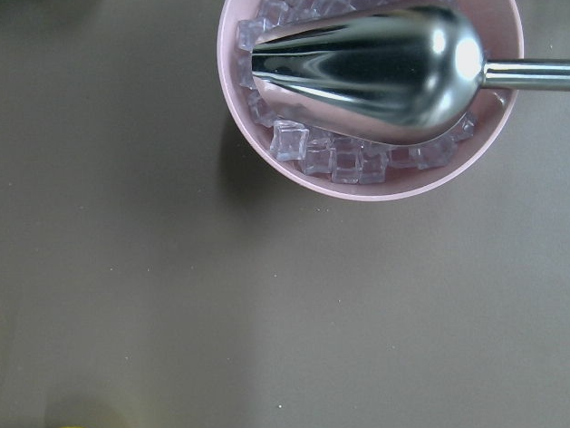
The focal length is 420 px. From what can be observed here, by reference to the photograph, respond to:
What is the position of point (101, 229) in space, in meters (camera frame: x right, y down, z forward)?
(-0.162, 0.014, 0.371)

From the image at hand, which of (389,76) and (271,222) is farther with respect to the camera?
(271,222)

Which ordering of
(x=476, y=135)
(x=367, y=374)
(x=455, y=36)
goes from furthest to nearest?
1. (x=367, y=374)
2. (x=476, y=135)
3. (x=455, y=36)

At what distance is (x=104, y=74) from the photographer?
1.224 ft

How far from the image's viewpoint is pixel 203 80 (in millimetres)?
372

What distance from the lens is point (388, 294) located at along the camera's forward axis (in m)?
0.37

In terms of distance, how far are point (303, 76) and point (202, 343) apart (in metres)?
0.24

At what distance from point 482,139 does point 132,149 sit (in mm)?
283

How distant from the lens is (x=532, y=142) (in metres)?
0.37

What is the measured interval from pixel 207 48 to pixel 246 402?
314 mm

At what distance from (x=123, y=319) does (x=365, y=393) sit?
22.2 centimetres

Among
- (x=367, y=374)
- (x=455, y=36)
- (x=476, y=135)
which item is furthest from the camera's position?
(x=367, y=374)

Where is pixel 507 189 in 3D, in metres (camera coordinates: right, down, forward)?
(0.195, -0.021, 0.368)

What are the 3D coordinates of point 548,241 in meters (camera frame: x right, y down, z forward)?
(0.231, 0.024, 0.367)

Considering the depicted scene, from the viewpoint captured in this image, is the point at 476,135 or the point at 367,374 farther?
the point at 367,374

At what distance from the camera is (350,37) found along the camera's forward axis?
269mm

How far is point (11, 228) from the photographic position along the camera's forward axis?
0.37 meters

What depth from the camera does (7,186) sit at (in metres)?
0.37

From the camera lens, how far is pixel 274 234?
0.37 meters

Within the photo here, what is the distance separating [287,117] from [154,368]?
245mm

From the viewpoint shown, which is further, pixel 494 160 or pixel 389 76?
pixel 494 160

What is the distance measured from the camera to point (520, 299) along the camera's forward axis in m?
0.37

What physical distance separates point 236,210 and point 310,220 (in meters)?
0.07
